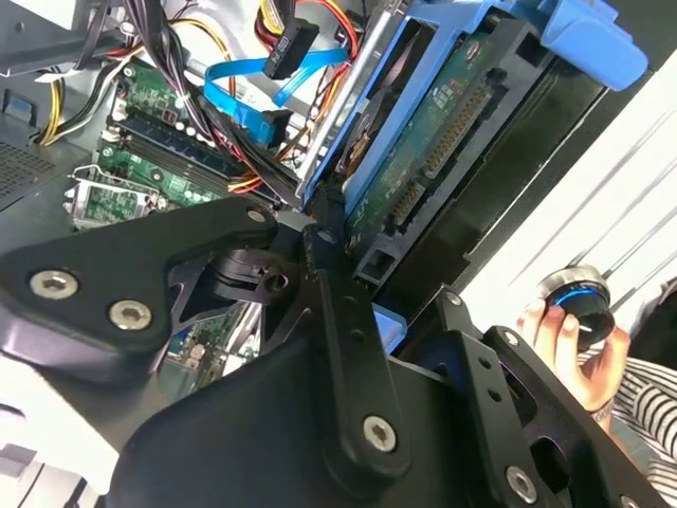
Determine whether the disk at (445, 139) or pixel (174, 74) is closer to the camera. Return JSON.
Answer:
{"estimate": "disk at (445, 139)"}
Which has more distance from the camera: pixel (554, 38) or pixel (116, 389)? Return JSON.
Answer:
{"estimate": "pixel (554, 38)"}
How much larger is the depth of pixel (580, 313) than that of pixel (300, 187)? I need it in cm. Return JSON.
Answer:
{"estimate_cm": 17.2}
